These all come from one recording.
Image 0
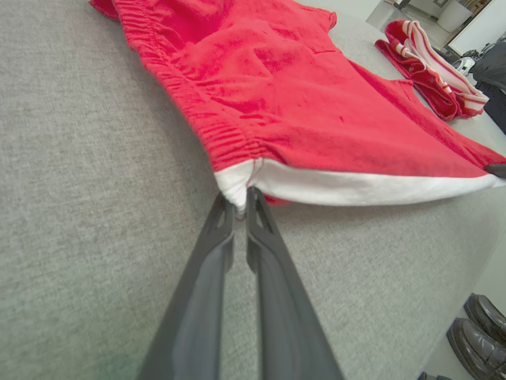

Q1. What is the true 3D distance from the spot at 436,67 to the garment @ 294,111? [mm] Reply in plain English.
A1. ~323 mm

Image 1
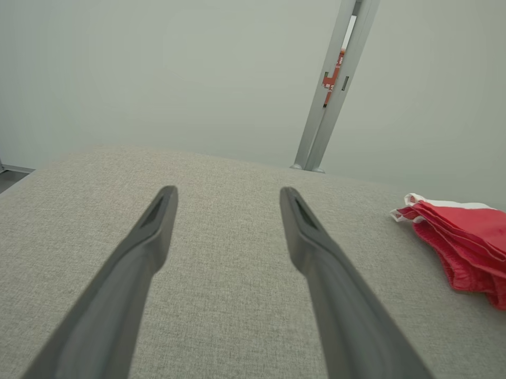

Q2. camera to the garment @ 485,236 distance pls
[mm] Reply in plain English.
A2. Close to 284 mm.

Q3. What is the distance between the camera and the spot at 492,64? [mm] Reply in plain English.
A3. 649 mm from the camera.

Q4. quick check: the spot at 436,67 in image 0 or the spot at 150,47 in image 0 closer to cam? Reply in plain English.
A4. The spot at 150,47 in image 0, by the look of it.

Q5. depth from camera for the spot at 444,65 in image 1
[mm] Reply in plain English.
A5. 647 mm or so.

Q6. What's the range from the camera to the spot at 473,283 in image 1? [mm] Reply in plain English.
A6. It's about 262 mm away.

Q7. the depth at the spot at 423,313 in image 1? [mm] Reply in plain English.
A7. Depth: 245 mm.

